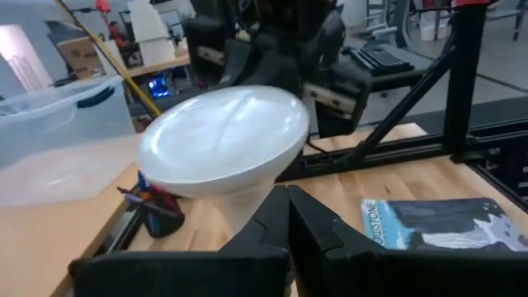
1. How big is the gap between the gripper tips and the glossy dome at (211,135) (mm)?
65 mm
